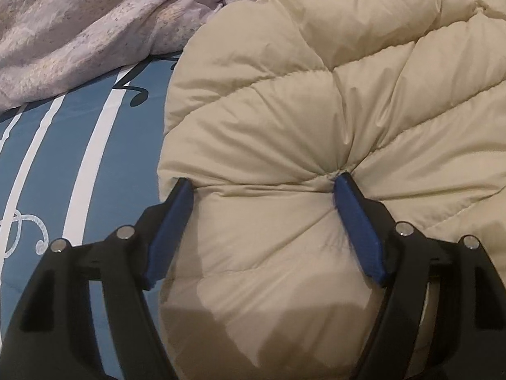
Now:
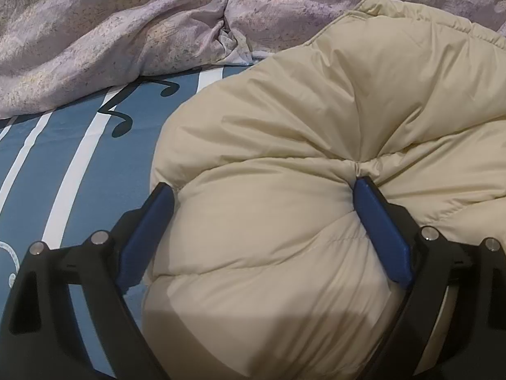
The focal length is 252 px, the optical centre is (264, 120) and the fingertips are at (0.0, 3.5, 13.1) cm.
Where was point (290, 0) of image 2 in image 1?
out of view
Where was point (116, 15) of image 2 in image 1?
[127, 2]
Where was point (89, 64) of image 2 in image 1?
[103, 46]
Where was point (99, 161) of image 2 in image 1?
[120, 130]
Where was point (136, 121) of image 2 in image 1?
[151, 91]
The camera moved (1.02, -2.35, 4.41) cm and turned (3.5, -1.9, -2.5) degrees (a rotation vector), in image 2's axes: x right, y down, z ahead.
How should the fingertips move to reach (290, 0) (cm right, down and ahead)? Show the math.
Match in image 1: out of view, so can't triangulate
Estimated depth ~ 25.7 cm
Right of the camera ~ 2.9 cm
Down from the camera ~ -13.3 cm
Offset = (right, down, depth) - fingertips = (2.9, -13.3, 25.7) - (0.0, 3.5, 13.1) = (2.9, -16.8, 12.6) cm
Would the fingertips close on that exact spot? no
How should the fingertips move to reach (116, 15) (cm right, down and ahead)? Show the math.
Match in image 1: (127, 2)
Lens distortion: noticeable, but triangulation still works here
Without the rotation = (127, 2) rotated by (-3.5, 1.9, 2.5) degrees = (146, 17)
Parallax in x = 146 - 116 = 30 px
Pixels from centre = 146 - 264 = -118 px
Depth = (focal length * move right - pixels from centre * move ahead) / parallax = (252 * 1.02 - (-118) * 4.41) / 30 = (257.04 - (-520.38)) / 30 = 777.42 / 30 = 25.9 cm
Right of the camera ~ -18.7 cm
Down from the camera ~ -13.2 cm
Offset = (right, down, depth) - fingertips = (-18.7, -13.2, 25.9) - (0.0, 3.5, 13.1) = (-18.7, -16.7, 12.8) cm
Would the fingertips close on that exact spot? no
